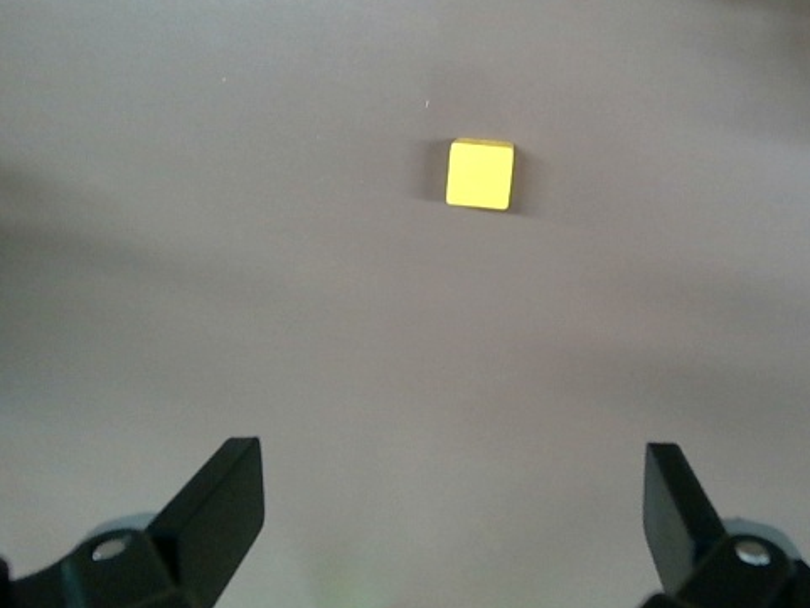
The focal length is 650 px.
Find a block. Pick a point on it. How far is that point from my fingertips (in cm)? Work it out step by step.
Where the fingertips would meet: pixel (459, 459), depth ~ 16.4 cm
Block: pixel (482, 164), depth ~ 50.8 cm
Ahead = object depth - fingertip depth = 50.8 - 16.4 = 34.4 cm
Right of the fingertips ~ -0.5 cm
Down from the fingertips ~ -10.4 cm
Distance = sqrt(ahead**2 + right**2 + down**2) = sqrt(34.4**2 + (-0.5)**2 + (-10.4)**2) = 35.9 cm
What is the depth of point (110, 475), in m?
0.630
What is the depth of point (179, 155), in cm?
56.4
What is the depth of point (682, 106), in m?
0.547
